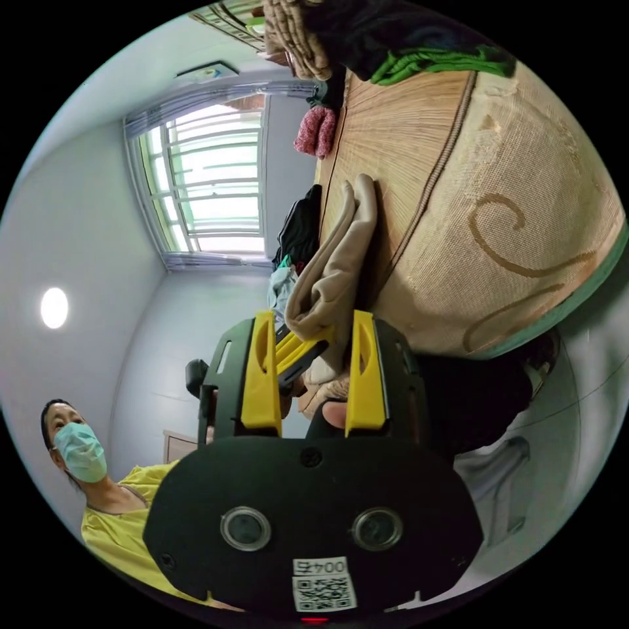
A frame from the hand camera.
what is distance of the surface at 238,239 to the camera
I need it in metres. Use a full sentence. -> The range from the camera to the surface at 238,239 is 3.27 meters.
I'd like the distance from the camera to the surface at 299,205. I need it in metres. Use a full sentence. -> From the lens, the surface at 299,205 is about 1.14 meters away.
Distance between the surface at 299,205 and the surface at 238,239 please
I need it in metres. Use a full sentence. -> From the surface at 299,205 to the surface at 238,239 it is 2.69 meters.
